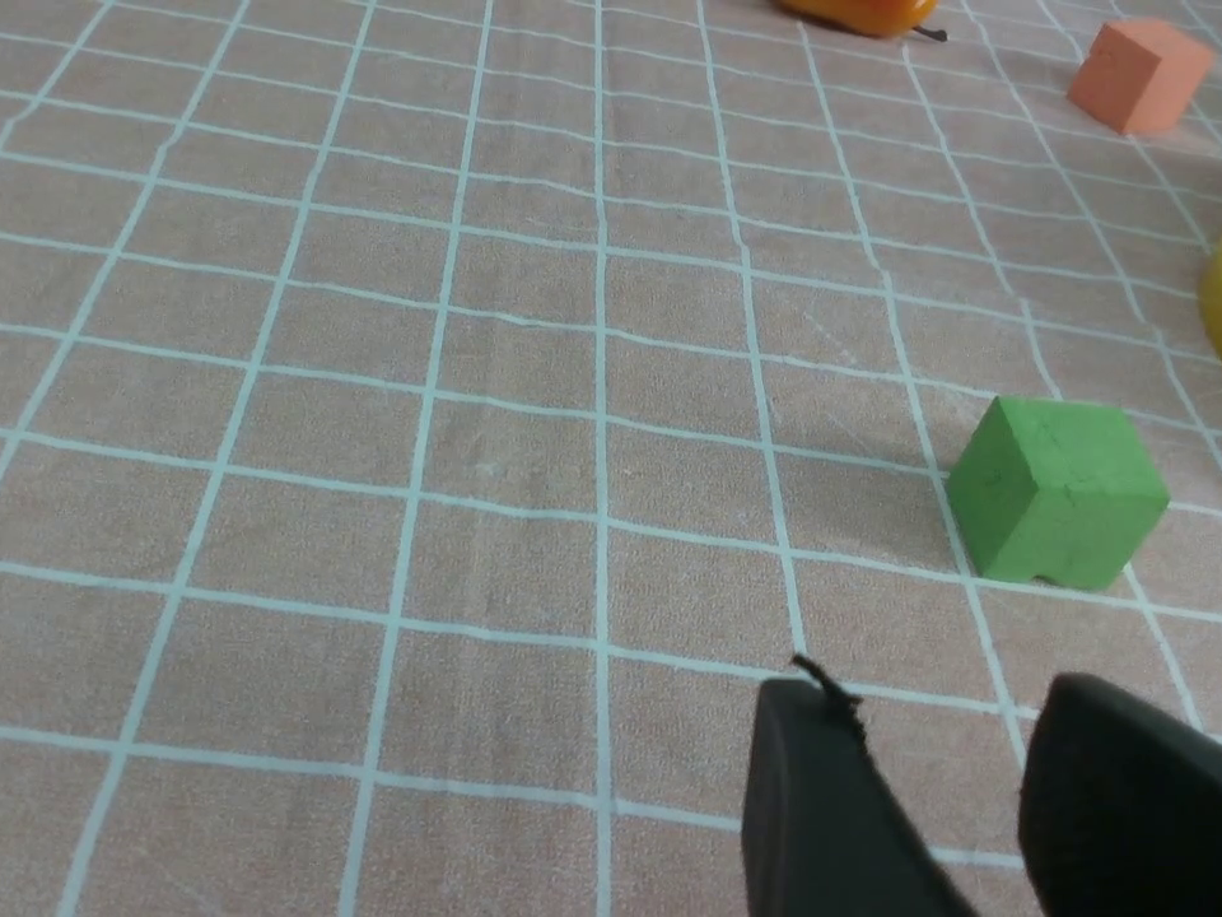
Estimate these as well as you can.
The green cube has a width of 2 inches.
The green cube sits 11 inches from the camera.
